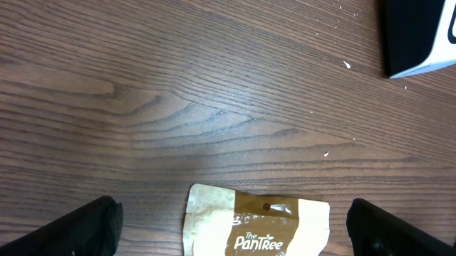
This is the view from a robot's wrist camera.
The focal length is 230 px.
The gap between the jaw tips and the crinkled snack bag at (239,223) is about 13.4 cm.
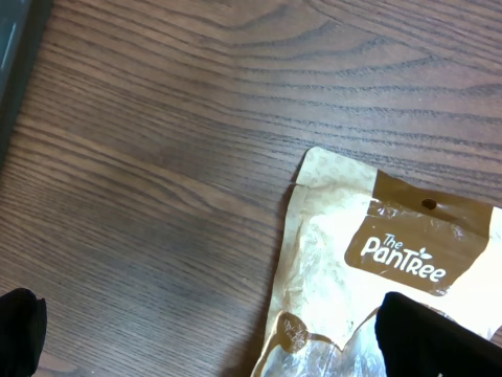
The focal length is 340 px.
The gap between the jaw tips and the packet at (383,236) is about 15.1 cm.
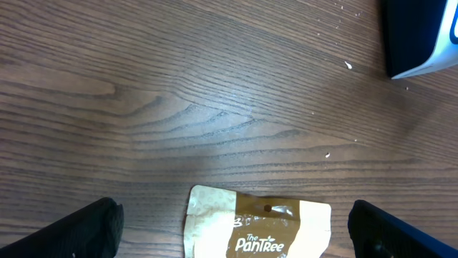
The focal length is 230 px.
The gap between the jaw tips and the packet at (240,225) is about 13.2 cm.
